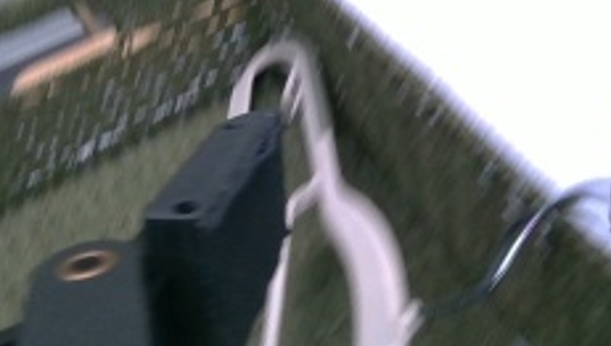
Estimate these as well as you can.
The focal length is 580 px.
[request] What's the distance to the point at (390, 101) from the camera position (m)?
[reply] 0.239
[request] Where along the depth axis is the point at (379, 154), counting from the camera (m)?
[reply] 0.297
[request] I'd like the distance from the camera to the point at (567, 254). Measure in m.
[reply] 0.167
[request] Camera distance of the point at (398, 165) (m)?
[reply] 0.279
